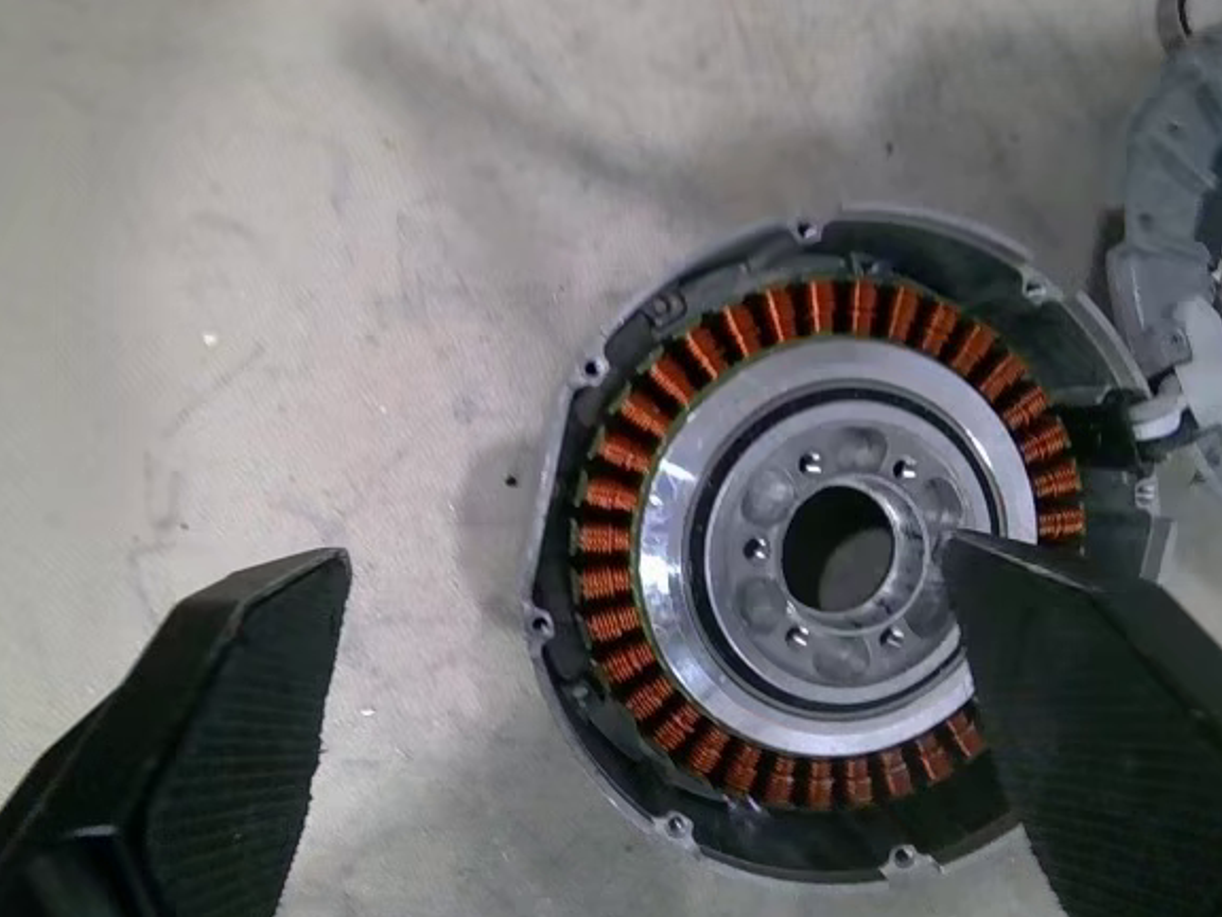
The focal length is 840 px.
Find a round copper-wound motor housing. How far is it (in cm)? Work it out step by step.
Location: (860, 387)
Edge pixels: (665, 836), (992, 233)
Apparent span = √((992 - 665)² + (836 - 233)²) = 686 px
Real span ≈ 9.4 cm
Depth = focal length × real span / apparent span = 840 × 9.4 / 686 = 11.5 cm
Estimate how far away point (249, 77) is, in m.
0.124
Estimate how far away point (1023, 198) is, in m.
0.141
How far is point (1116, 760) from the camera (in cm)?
6.9
